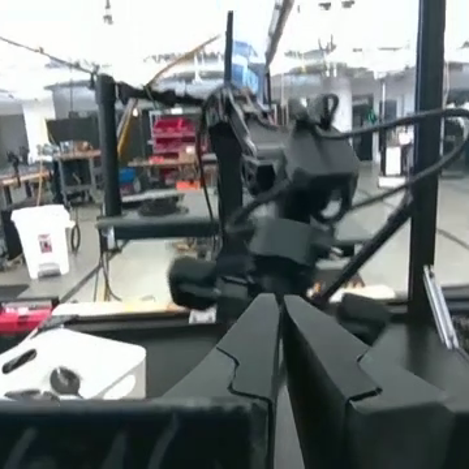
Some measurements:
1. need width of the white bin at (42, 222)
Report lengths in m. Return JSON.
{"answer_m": 0.37}
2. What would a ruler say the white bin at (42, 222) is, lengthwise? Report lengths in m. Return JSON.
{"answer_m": 0.58}
